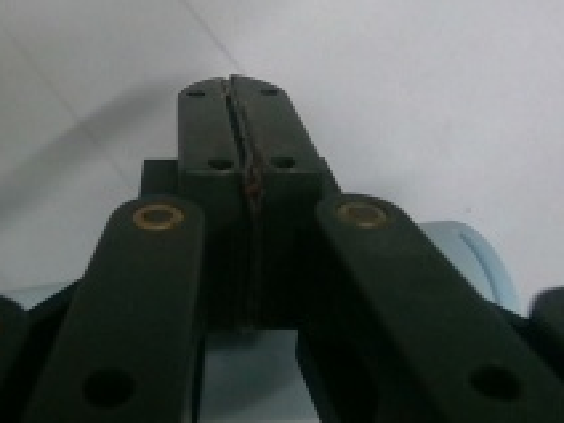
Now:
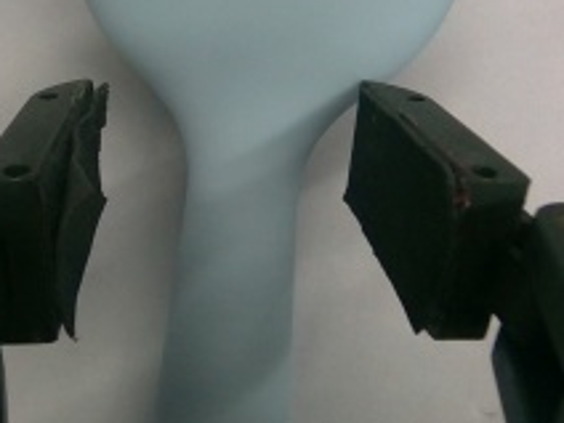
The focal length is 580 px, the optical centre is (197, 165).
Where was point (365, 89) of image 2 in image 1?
on the gripper
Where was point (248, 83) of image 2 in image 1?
out of view
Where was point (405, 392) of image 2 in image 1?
out of view
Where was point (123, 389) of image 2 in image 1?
out of view
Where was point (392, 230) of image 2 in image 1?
on the gripper
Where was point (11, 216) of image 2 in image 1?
on the gripper
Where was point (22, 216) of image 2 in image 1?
on the gripper
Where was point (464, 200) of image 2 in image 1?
on the gripper
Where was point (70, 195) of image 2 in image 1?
on the gripper
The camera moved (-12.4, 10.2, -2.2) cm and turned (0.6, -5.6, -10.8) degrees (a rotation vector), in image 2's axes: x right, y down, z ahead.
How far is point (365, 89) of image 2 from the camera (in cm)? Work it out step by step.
In image 1: it moves with the camera, so can't triangulate
Depth ≈ 10.1 cm
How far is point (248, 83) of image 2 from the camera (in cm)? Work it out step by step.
In image 1: out of view, so can't triangulate
Depth ≈ 10.3 cm
